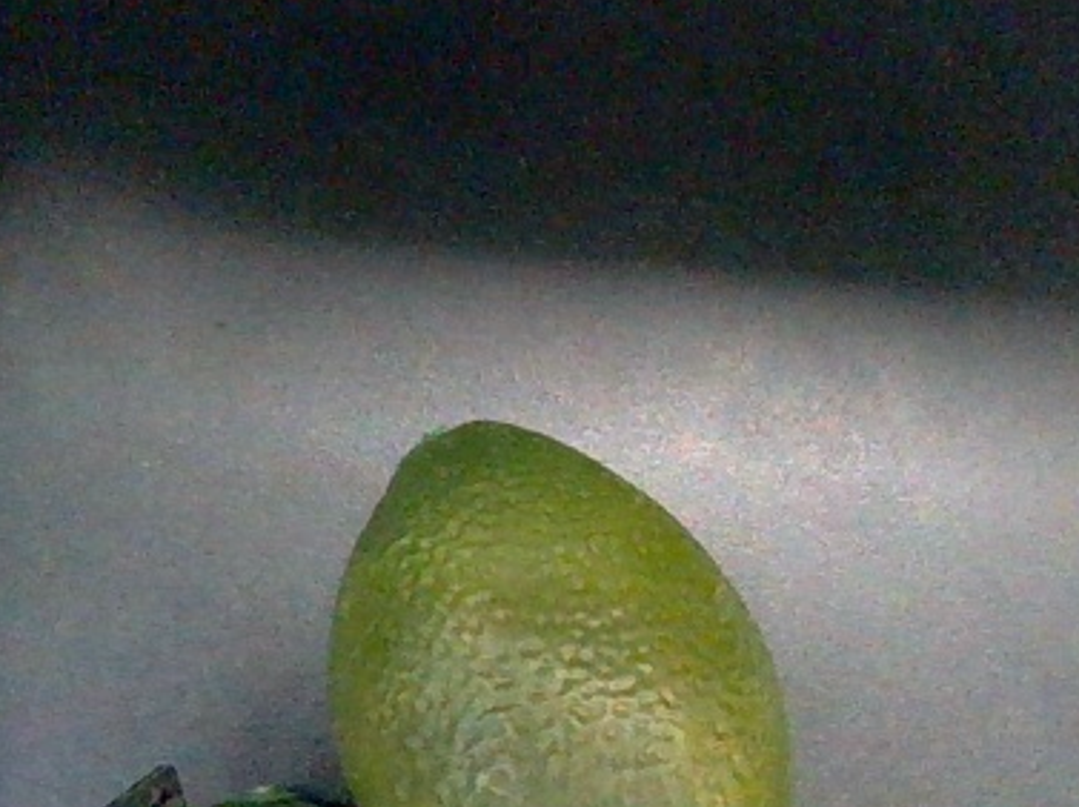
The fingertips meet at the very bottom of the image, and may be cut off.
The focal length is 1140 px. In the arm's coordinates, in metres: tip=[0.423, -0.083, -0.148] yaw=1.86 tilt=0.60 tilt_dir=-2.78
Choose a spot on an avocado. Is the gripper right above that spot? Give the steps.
Avocado: pixel (559, 705)
Where the gripper would land: (623, 751)
Error right in the image ≈ -0.008 m
Error up in the image ≈ 0.005 m
Image right, in the arm's axes = (cos(yaw), sin(yaw)) = (cos(1.86), sin(1.86)) = (-0.285, 0.958)
Image up, in the arm's axes = (-sin(yaw), cos(yaw)) = (-0.958, -0.285)
Move = error right * image right + error up * image up = -0.008 * (-0.285, 0.958) + 0.005 * (-0.958, -0.285) = (-0.003, -0.009) m
Goal = tip + move = (0.423, -0.083) + (-0.003, -0.009) = (0.420, -0.092) m
Length of the move = sqrt((-0.003)^2 + (-0.009)^2) = 0.009 m
Lined up (within 0.02 m)? 0.009 < 0.02, so yes
